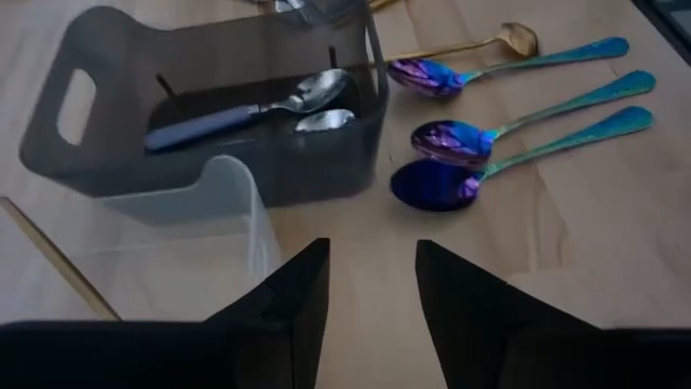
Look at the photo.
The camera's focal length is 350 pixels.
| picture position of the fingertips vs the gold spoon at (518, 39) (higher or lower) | Lower. |
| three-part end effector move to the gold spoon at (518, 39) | 13.0 centimeters right, 8.0 centimeters up, 21.7 centimeters forward. |
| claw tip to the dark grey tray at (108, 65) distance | 25.5 centimeters. |
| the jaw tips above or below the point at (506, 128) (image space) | Below. |
